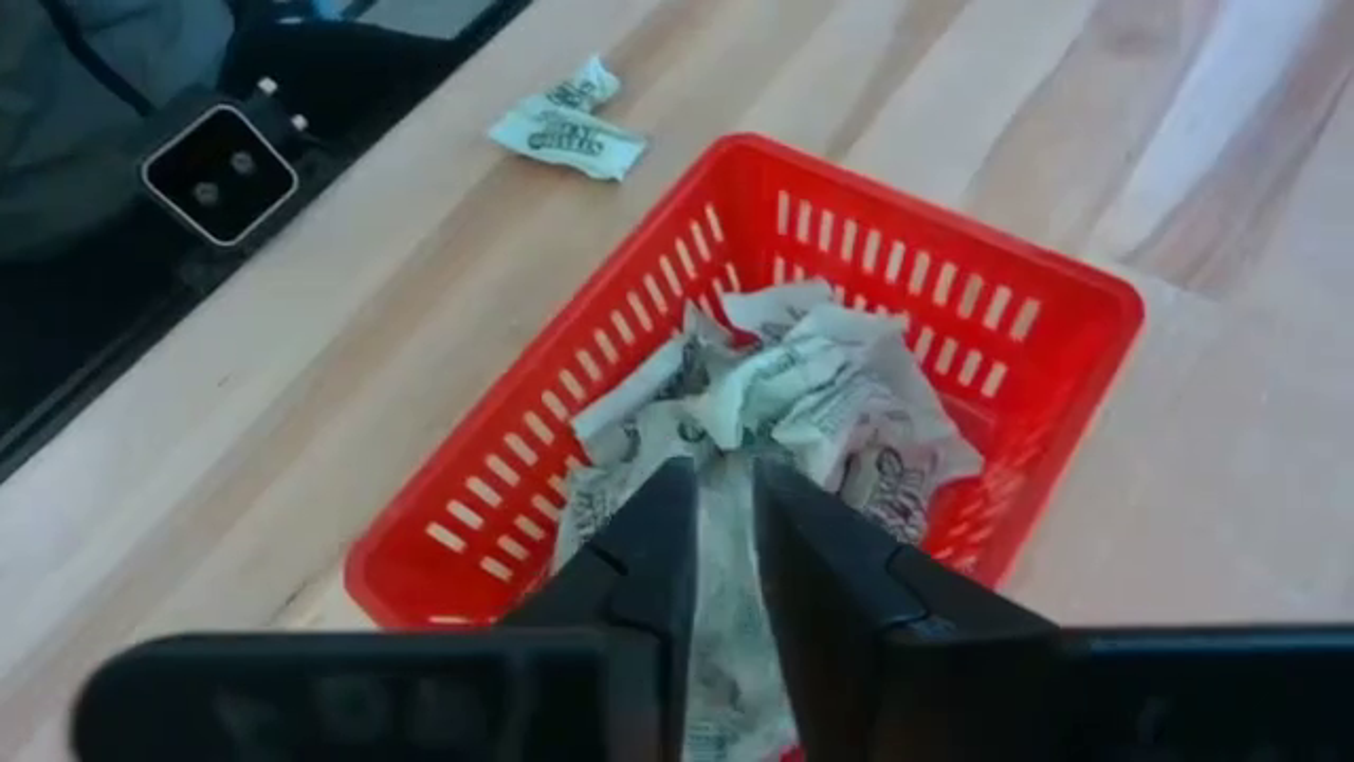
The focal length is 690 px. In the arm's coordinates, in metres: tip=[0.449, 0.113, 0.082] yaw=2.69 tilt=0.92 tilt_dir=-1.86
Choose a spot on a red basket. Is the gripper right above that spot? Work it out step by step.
Red basket: pixel (1022, 318)
Spot straight below the gripper: (784, 618)
Gap right in the picture ≈ 0.066 m
Gap up in the picture ≈ 0.060 m
Picture right, in the arm's axes = (cos(yaw), sin(yaw)) = (cos(2.69), sin(2.69)) = (-0.900, 0.436)
Picture up, in the arm's axes = (-sin(yaw), cos(yaw)) = (-0.436, -0.900)
Move = gap right * picture right + gap up * picture up = 0.066 * (-0.900, 0.436) + 0.060 * (-0.436, -0.900) = (-0.086, -0.025) m
Goal = tip + move = (0.449, 0.113) + (-0.086, -0.025) = (0.363, 0.088) m
Distance to move = sqrt((-0.086)^2 + (-0.025)^2) = 0.090 m
Lined up (within 0.02 m)? 0.090 >= 0.02, so no
